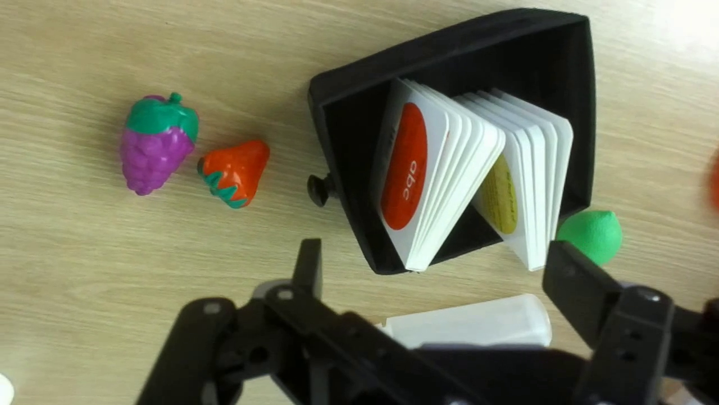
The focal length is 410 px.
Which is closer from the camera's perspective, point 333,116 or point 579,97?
point 579,97

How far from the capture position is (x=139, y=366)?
0.399m

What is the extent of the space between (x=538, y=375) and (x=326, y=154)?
0.188m

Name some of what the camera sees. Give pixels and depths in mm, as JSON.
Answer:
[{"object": "green toy", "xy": [592, 235], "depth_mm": 354}, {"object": "black tray", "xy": [450, 42], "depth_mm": 251}, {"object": "toy strawberry", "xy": [235, 171], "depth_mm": 278}]

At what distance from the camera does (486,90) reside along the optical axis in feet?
0.993

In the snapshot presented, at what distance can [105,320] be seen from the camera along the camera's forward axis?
1.206 ft

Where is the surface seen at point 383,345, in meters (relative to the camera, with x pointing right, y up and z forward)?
(0.005, -0.030, 0.088)

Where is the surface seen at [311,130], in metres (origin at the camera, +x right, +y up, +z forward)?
(-0.036, 0.056, 0.312)

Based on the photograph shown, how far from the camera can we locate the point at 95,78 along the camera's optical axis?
0.274 m

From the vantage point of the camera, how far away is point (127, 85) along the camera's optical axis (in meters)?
0.279

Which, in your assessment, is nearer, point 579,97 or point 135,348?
point 579,97

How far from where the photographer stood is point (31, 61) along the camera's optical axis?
264 mm

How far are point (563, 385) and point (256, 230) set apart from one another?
29.3cm

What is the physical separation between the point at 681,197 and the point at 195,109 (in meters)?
0.441

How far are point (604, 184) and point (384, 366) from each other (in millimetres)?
368

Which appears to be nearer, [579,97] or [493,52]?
[579,97]

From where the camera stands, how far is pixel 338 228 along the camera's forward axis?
357 millimetres

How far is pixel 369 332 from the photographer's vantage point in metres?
0.092
